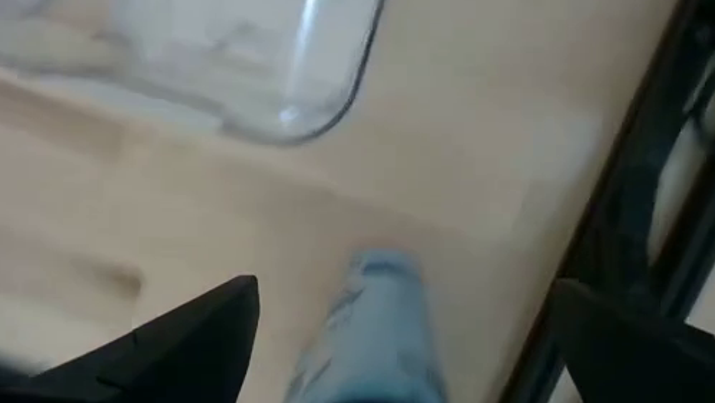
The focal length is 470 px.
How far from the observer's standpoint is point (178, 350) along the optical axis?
69 millimetres

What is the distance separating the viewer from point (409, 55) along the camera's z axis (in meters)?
0.267

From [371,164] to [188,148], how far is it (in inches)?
4.40

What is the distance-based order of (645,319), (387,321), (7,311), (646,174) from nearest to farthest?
(645,319) < (387,321) < (646,174) < (7,311)

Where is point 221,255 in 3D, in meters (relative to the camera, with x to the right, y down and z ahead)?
(-0.086, 0.035, 0.295)

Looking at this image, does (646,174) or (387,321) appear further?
(646,174)

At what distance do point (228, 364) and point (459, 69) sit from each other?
0.738 ft

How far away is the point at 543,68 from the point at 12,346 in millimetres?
387

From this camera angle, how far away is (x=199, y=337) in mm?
76

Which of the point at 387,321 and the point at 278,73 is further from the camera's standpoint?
the point at 278,73

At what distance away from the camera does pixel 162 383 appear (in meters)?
0.066

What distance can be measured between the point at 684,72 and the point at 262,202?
249mm

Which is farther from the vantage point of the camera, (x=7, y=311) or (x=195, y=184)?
(x=7, y=311)

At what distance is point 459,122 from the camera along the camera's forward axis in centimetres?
27.4

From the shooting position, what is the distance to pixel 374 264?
0.895 ft

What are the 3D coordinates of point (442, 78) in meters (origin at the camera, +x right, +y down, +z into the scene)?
(0.049, -0.071, 0.269)

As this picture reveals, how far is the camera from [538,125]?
10.70 inches

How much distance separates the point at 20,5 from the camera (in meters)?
0.272

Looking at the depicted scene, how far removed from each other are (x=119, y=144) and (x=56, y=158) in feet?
0.139

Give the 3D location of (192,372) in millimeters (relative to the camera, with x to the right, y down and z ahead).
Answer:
(-26, 27, 74)

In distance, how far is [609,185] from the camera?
0.269 m

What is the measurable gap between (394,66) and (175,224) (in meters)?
0.166

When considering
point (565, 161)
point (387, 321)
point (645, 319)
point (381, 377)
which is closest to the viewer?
point (645, 319)
